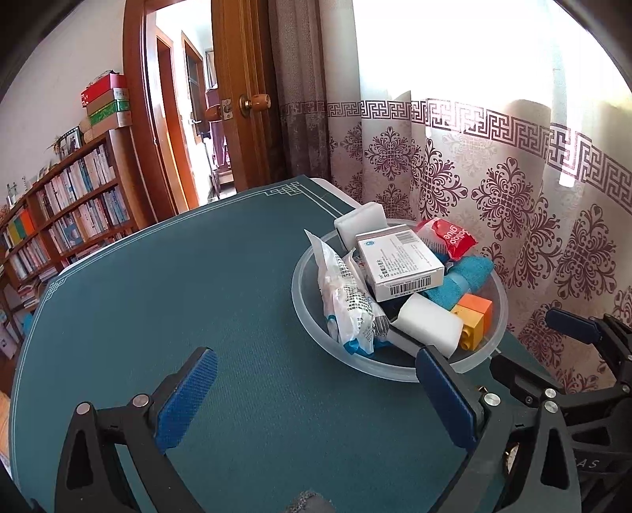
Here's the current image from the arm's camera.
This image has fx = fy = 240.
1. Determine the distance from point 219,135 to the teal worktop near 178,296. Give it in cm.
As the crow flies, point 219,135 to the teal worktop near 178,296 is 256.4cm.
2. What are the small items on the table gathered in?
Bowl
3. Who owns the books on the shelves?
The photo can't tell me who owns them.
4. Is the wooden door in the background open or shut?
It is open
5. Which is nearer to the camera, would you say: the teal worktop near 178,296 or point 504,316?
Between the teal worktop near 178,296 and point 504,316, the one more in the foreground is point 504,316.
